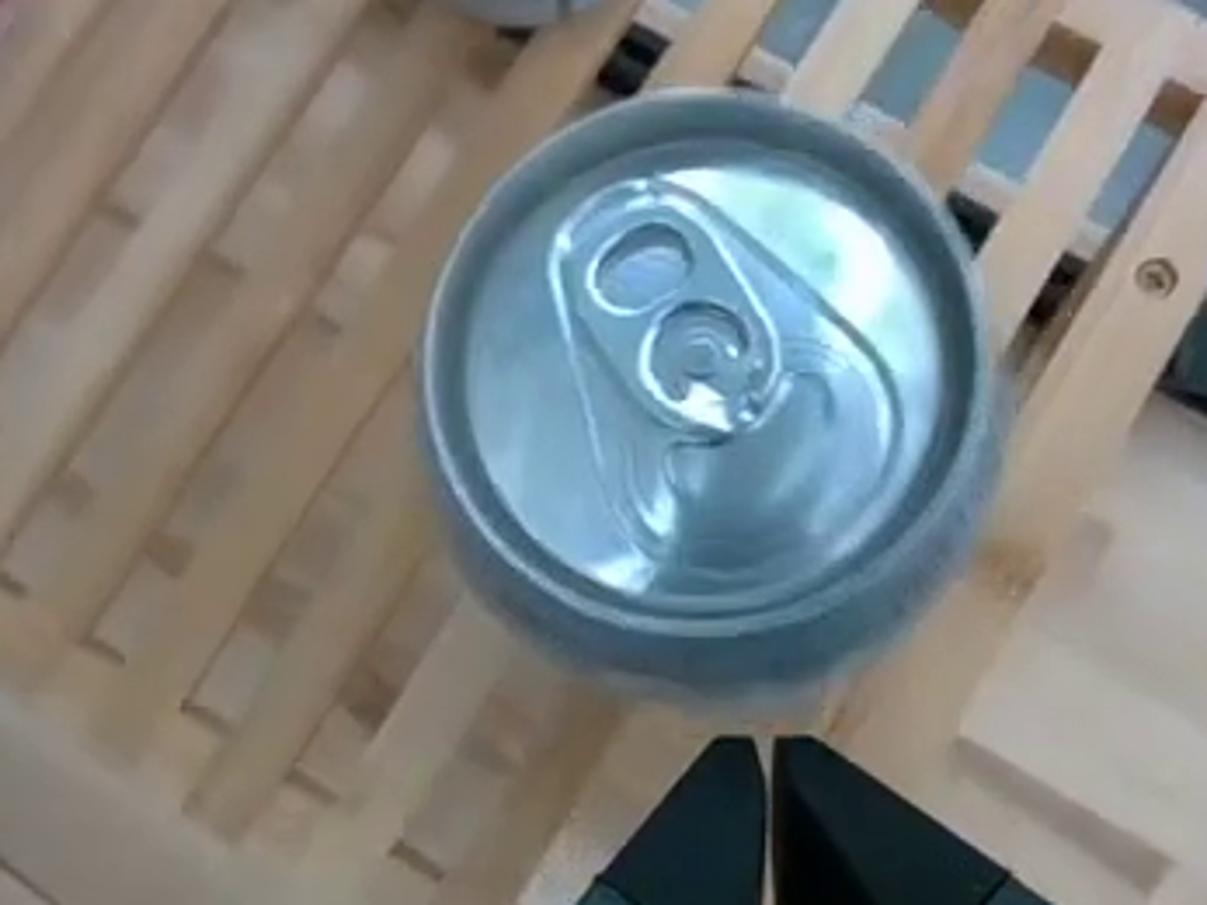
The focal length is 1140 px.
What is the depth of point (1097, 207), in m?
0.23
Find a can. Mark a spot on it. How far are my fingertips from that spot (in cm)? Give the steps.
Where the fingertips would meet: at (784, 793), depth ~ 10.9 cm
Can: at (718, 405), depth ~ 10.8 cm
Ahead = object depth - fingertip depth = 10.8 - 10.9 = -0.1 cm
Right of the fingertips ~ -0.6 cm
Down from the fingertips ~ -3.7 cm
Total distance = sqrt(ahead**2 + right**2 + down**2) = sqrt((-0.1)**2 + (-0.6)**2 + (-3.7)**2) = 3.7 cm
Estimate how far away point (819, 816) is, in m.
0.09
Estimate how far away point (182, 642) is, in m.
0.23
